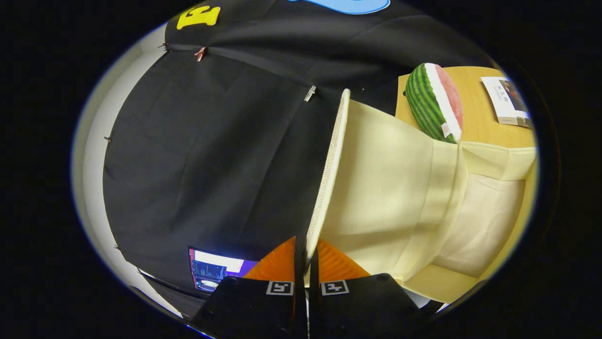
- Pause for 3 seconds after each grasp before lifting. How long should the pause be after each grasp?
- 3 seconds
- The lit screen at pixel column 212, row 270 is how far from the spot at pixel column 255, row 238? Use centimeters.
- About 31.6 cm
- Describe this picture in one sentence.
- A wide-angle view past a gripper's orange fingers shows a cream fabric bin against black cloth, with a table and other items nearby.
- The lit screen at pixel column 212, row 270 closer than 100 cm to the lens? Answer yes or no.
- Yes
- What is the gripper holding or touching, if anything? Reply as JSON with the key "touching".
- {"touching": "the rim of a cream-colored fabric bin"}
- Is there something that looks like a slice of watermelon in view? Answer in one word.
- Yes
- Tell me if the spot at pixel column 248, row 175 is beyond 100 cm from the camera. Answer yes or no.
- No
